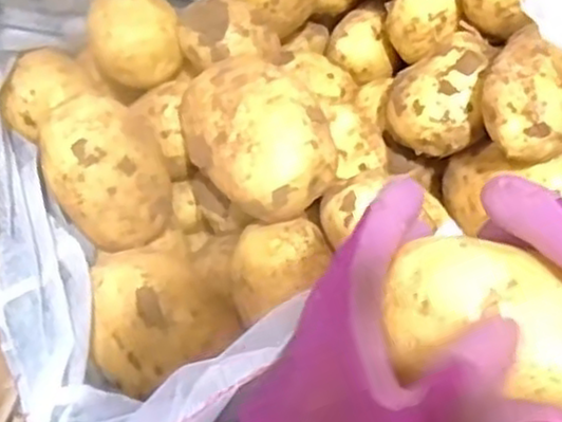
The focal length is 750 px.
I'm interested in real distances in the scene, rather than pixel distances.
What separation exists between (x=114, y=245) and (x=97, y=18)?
0.500ft

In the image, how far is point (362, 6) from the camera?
0.594 m

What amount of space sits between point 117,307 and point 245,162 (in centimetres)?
11.4

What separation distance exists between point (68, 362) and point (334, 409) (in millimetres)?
194

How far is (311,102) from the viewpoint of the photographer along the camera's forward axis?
46.1 cm

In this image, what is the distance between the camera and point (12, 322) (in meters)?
0.402

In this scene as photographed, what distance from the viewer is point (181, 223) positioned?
0.553 metres

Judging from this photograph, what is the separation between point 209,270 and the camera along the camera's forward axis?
0.516 metres

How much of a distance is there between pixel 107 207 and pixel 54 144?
49mm

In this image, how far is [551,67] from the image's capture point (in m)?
0.438

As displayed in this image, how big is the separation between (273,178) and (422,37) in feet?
0.583

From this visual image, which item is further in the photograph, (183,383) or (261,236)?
(261,236)

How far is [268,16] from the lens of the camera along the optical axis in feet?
1.769

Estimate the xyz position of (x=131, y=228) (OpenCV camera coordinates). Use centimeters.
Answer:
(-9.4, 1.2, 49.0)

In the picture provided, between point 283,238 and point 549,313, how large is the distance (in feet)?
0.720

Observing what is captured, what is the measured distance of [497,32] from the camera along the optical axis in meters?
0.509

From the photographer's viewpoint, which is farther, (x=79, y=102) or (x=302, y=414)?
(x=79, y=102)

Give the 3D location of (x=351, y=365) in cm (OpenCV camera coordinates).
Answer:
(2.5, 5.4, 26.2)

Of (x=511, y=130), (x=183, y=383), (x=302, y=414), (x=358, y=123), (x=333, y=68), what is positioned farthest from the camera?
(x=333, y=68)

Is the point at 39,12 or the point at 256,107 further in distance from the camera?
the point at 39,12

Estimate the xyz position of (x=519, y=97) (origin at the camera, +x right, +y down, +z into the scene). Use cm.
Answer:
(14.2, -6.7, 43.9)

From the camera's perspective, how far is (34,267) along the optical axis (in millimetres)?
424

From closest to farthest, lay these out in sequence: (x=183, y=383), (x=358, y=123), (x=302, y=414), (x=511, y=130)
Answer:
(x=302, y=414)
(x=183, y=383)
(x=511, y=130)
(x=358, y=123)
